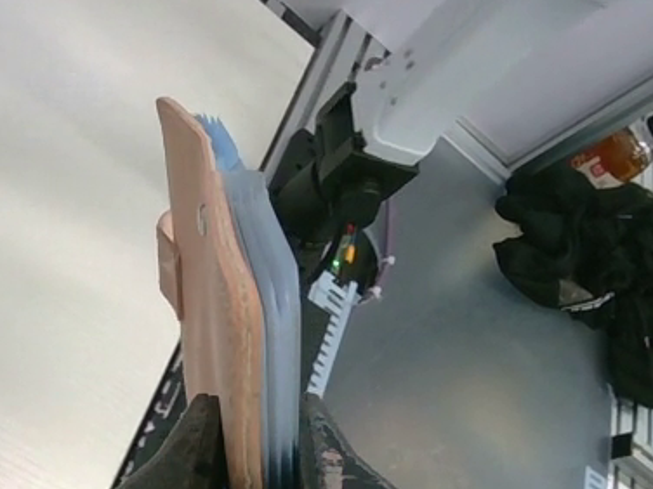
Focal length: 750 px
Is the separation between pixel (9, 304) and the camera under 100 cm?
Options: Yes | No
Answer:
Yes
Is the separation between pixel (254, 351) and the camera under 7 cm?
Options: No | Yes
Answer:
No
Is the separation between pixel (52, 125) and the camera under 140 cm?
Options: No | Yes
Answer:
Yes
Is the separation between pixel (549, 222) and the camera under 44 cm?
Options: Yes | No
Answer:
No
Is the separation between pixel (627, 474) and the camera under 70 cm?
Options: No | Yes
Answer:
No
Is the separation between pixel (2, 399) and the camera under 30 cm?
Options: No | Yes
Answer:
No
